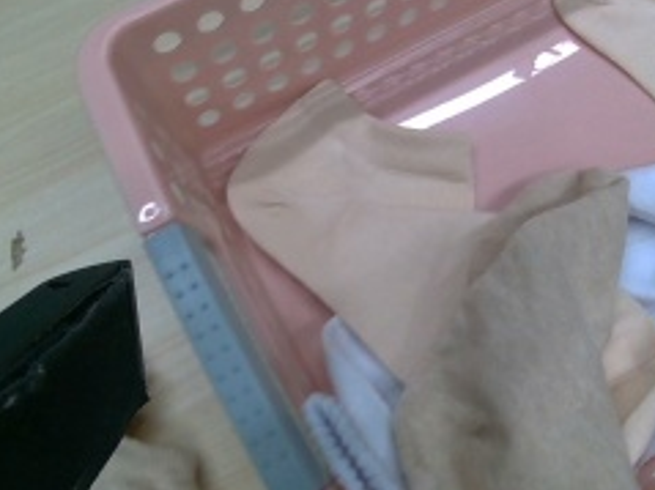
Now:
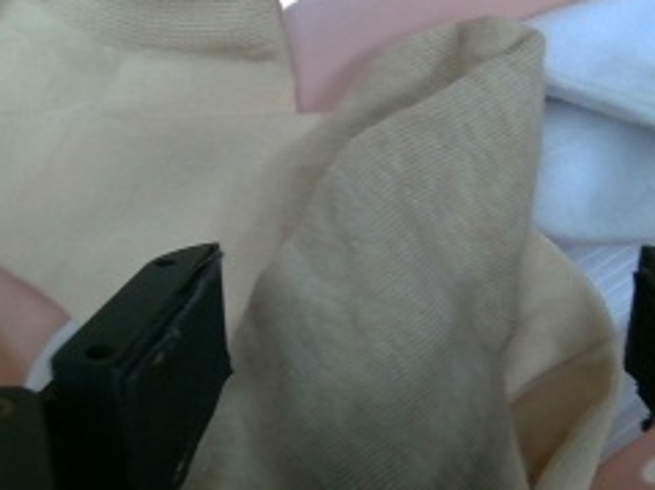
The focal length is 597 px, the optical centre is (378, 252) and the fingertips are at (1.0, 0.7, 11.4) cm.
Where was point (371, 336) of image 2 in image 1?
[537, 317]
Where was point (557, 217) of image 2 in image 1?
[633, 282]
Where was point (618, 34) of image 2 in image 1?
out of view
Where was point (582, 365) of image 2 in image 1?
[649, 367]
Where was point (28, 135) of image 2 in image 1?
[321, 208]
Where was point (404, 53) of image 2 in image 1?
[546, 182]
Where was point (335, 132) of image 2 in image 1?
[506, 221]
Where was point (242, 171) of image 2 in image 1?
[447, 239]
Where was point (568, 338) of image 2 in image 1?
[640, 352]
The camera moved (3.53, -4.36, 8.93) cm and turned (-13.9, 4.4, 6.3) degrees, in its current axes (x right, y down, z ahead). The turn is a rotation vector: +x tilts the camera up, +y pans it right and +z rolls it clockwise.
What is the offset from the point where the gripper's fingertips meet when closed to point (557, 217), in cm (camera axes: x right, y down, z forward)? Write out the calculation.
Same point in image 1: (633, 282)
Lens distortion: small
With the camera's turn undone = (633, 282) rotated by (13.9, -4.4, -6.3) degrees = (579, 111)
Parallax in y = 111 - 217 = -106 px
Pixels from centre = 111 - 252 = -141 px
Depth = (focal length × move down - pixels from centre × move ahead) / parallax = (597 × (-4.36) - (-141) × 8.93) / (-106) = (-2602.92 - (-1259.13)) / (-106) = -1343.79 / (-106) = 12.7 cm
Right of the camera = (x - centre x) × depth / focal length = (557 - 378) × 12.7 / 597 = 3.8 cm
Down from the camera = (y - centre y) × depth / focal length = (217 - 252) × 12.7 / 597 = -0.7 cm
Offset = (right, down, depth) - fingertips = (3.8, -0.7, 12.7) - (1.0, 0.7, 11.4) = (2.8, -1.4, 1.3) cm
Between the fingers? no
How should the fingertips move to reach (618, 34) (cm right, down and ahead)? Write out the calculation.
Same point in image 1: out of view, so can't triangulate
Depth ≈ 14.4 cm
Right of the camera = (x - centre x) × depth / focal length = (618 - 378) × 14.4 / 597 = 5.8 cm
Down from the camera = (y - centre y) × depth / focal length = (34 - 252) × 14.4 / 597 = -5.3 cm
Offset = (right, down, depth) - fingertips = (5.8, -5.3, 14.4) - (1.0, 0.7, 11.4) = (4.8, -6.0, 3.0) cm
Between the fingers? no
